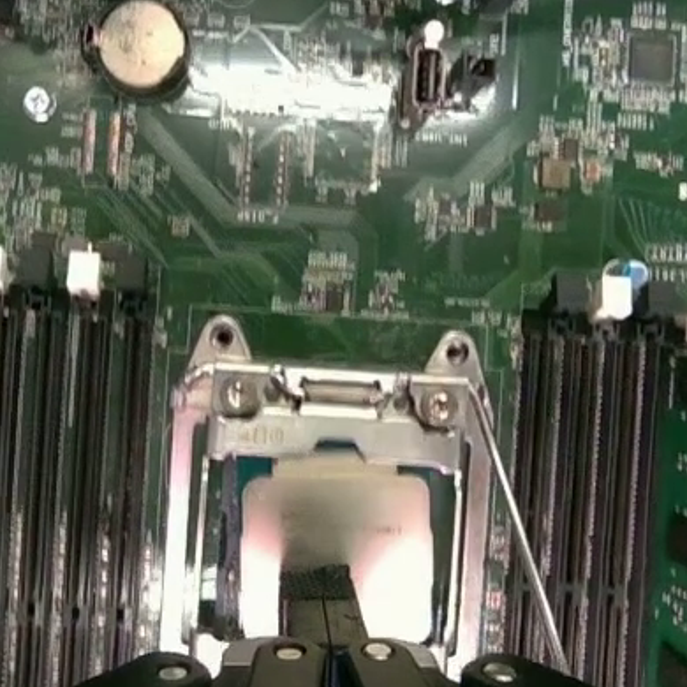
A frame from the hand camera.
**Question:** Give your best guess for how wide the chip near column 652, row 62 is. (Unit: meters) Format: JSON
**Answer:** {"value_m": 0.011}

